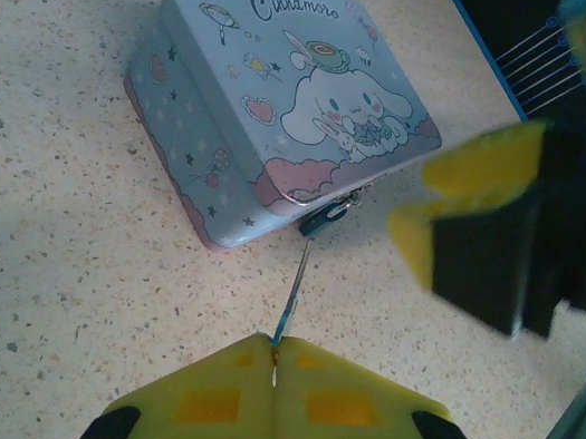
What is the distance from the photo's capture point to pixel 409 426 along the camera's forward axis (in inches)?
2.45

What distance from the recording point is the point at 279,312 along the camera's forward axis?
0.843 ft

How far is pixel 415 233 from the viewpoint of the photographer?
0.600 feet

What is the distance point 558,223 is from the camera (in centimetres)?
15.5

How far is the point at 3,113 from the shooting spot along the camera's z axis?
0.658 ft

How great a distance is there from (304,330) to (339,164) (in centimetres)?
10.4

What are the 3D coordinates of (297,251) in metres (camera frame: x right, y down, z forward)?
(0.003, 0.020, 0.285)

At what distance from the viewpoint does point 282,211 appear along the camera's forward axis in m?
0.200

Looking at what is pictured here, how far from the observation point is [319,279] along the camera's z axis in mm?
288

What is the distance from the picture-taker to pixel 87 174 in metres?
0.215

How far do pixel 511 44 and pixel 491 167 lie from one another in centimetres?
64.9

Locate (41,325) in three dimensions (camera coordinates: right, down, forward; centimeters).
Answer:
(-10.6, 4.5, 17.8)

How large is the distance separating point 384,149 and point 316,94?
53 mm

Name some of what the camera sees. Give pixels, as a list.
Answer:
- padlock (323, 215)
- key (291, 291)

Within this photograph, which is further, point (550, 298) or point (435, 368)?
point (435, 368)

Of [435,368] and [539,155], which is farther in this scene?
[435,368]

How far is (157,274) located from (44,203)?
6.4 centimetres

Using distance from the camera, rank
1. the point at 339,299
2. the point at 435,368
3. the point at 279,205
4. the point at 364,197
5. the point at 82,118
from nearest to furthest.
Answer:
the point at 279,205 → the point at 82,118 → the point at 339,299 → the point at 435,368 → the point at 364,197
